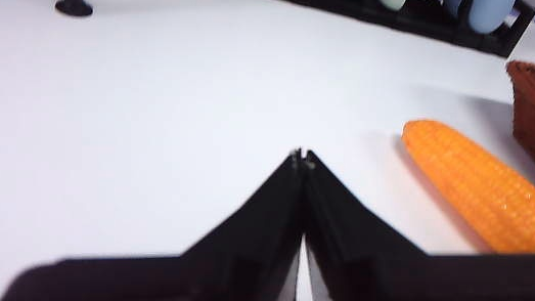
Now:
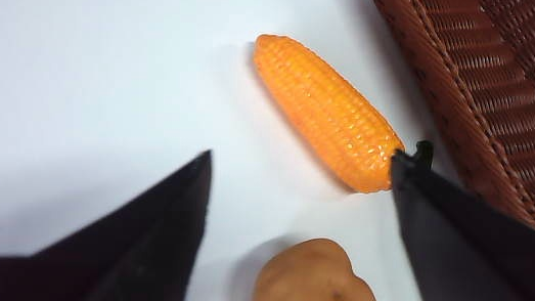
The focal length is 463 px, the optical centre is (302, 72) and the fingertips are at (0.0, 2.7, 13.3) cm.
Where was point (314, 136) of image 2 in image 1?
[464, 200]
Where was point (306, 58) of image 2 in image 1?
[454, 133]
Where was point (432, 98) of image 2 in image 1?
out of view
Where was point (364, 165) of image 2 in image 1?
[525, 225]
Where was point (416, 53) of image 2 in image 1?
out of view
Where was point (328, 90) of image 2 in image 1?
[479, 156]
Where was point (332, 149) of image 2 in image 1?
[486, 211]
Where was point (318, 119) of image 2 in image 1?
[470, 181]
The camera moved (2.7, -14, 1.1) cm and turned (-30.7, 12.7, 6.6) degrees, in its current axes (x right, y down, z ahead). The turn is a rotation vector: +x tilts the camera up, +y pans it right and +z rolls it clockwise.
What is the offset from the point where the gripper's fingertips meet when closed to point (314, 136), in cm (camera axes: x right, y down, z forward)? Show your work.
Match in image 1: (464, 200)
Lens distortion: small
Without the rotation = (464, 200) rotated by (30.7, -12.7, -6.6) degrees = (353, -68)
Shift in y = -68 - 136 = -204 px
Pixels from centre = -68 - 72 = -140 px
Depth = (focal length * move down - pixels from centre * move ahead) / shift = (463 * (-14) - (-140) * 1.1) / (-204) = (-6482 - (-154)) / (-204) = -6328 / (-204) = 31.0 cm
Right of the camera = (x - centre x) * depth / focal length = (314 - 302) * 31.0 / 463 = 0.8 cm
Down from the camera = (y - centre y) * depth / focal length = (136 - 72) * 31.0 / 463 = 4.3 cm
Offset = (right, down, depth) - fingertips = (0.8, 4.3, 31.0) - (0.0, 2.7, 13.3) = (0.8, 1.6, 17.7) cm
Between the fingers? no
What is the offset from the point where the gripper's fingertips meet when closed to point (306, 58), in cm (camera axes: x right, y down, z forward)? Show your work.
Match in image 1: (454, 133)
Lens distortion: small
Without the rotation = (454, 133) rotated by (30.7, -12.7, -6.6) degrees = (343, -137)
Shift in y = -137 - 58 = -195 px
Pixels from centre = -137 - 72 = -209 px
Depth = (focal length * move down - pixels from centre * move ahead) / shift = (463 * (-14) - (-209) * 1.1) / (-195) = (-6482 - (-229.9)) / (-195) = -6252.1 / (-195) = 32.1 cm
Right of the camera = (x - centre x) * depth / focal length = (306 - 302) * 32.1 / 463 = 0.3 cm
Down from the camera = (y - centre y) * depth / focal length = (58 - 72) * 32.1 / 463 = -1.0 cm
Offset = (right, down, depth) - fingertips = (0.3, -1.0, 32.1) - (0.0, 2.7, 13.3) = (0.3, -3.7, 18.8) cm
Between the fingers? no
